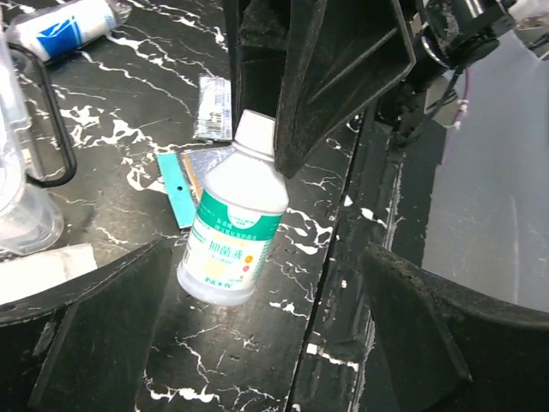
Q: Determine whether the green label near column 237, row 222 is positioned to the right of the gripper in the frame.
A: Nope
